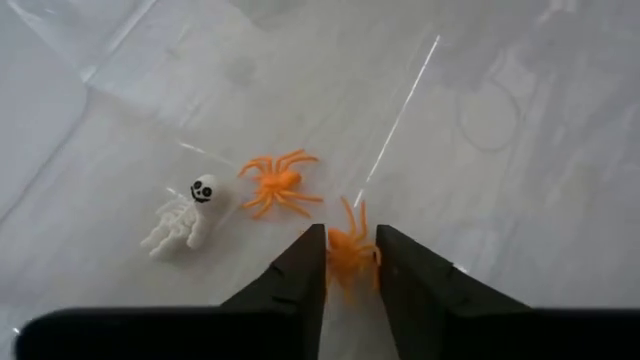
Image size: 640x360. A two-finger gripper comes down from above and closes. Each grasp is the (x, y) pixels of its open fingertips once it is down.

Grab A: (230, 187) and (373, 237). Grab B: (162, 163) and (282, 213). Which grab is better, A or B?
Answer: B

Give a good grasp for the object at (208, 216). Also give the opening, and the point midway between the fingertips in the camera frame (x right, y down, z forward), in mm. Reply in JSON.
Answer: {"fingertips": [[163, 184], [240, 253]], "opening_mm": 44, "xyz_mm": [-45, 13, 119]}

